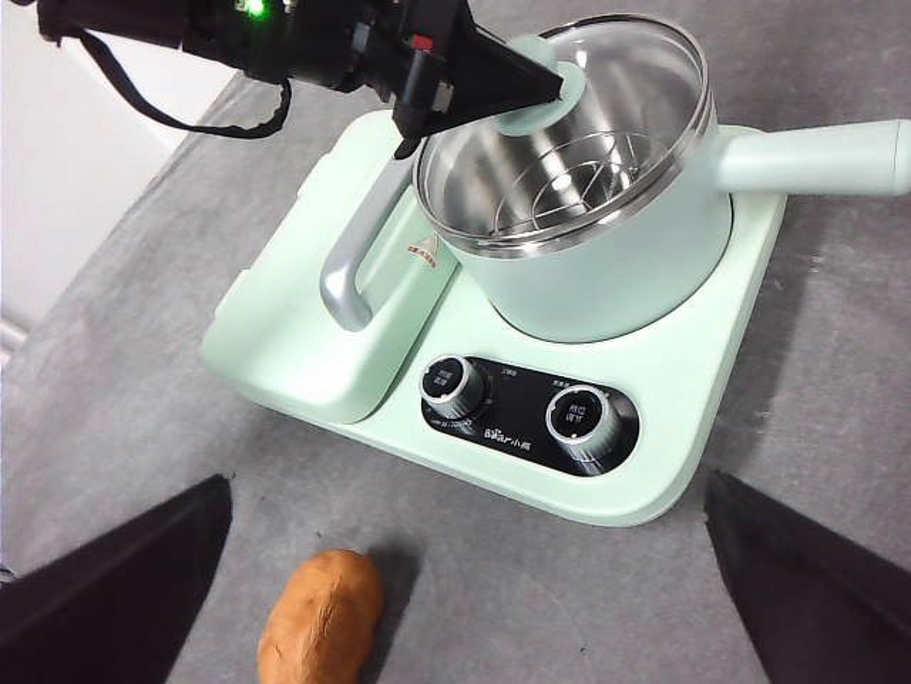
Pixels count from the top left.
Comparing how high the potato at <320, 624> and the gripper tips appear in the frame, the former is lower.
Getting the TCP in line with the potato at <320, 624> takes 7.9 cm to the left and 19.6 cm down.
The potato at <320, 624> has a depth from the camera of 34.7 cm.
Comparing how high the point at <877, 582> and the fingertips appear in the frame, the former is lower.
